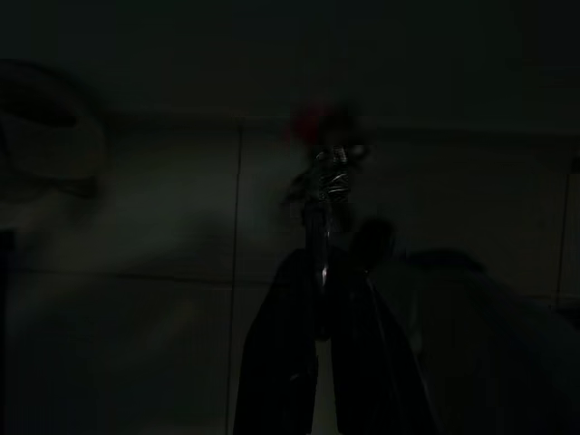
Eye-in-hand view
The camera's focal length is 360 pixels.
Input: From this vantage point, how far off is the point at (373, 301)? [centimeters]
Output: 8.0 cm.
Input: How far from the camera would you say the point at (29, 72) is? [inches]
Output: 16.1 in.
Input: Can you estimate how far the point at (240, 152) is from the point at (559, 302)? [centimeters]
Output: 63.5 cm.
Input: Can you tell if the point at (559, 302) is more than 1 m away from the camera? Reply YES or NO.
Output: NO.
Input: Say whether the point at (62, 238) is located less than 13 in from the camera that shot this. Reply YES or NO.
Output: NO.
